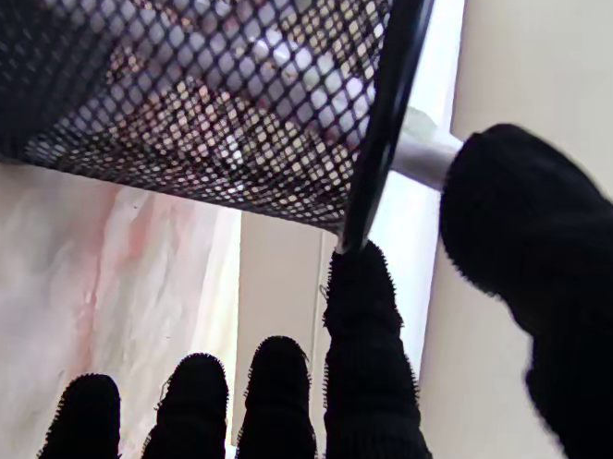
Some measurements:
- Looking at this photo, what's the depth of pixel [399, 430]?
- 100 millimetres
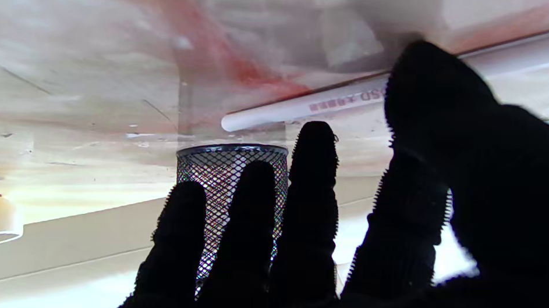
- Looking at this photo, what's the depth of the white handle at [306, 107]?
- 124 millimetres
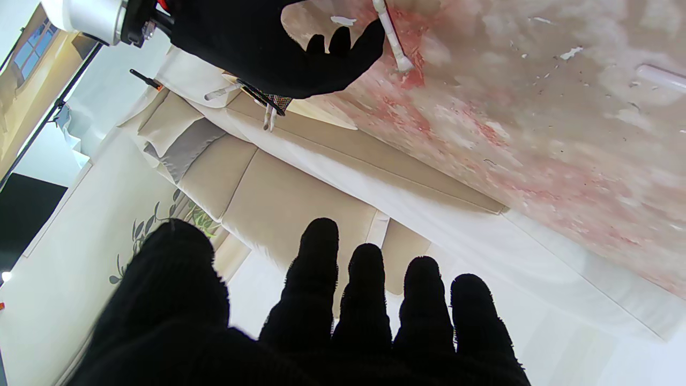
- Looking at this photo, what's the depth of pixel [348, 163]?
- 616 millimetres
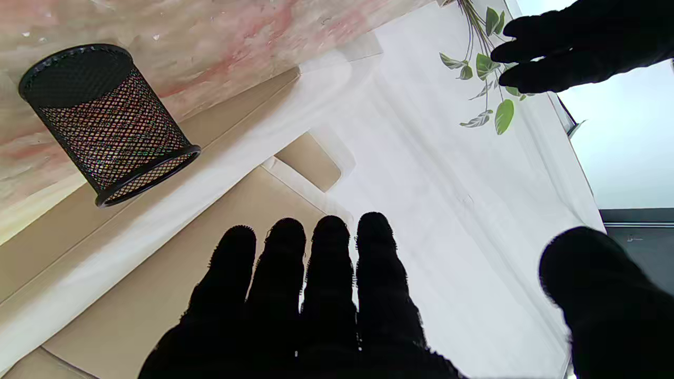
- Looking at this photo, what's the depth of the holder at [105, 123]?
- 212 millimetres
